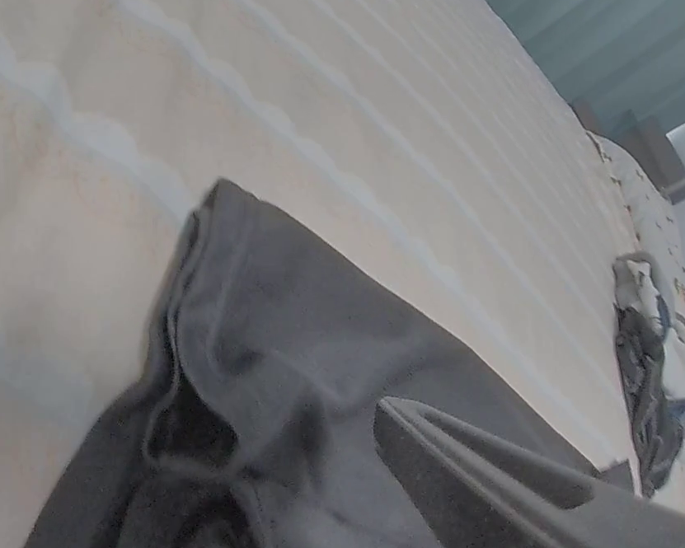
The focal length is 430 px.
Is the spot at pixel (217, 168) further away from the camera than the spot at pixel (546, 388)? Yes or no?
No.
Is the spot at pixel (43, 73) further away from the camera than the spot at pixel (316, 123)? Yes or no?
No.
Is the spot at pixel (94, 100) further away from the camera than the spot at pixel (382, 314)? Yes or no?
No.
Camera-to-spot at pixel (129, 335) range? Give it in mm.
114
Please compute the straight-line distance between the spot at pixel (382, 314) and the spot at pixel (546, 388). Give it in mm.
229
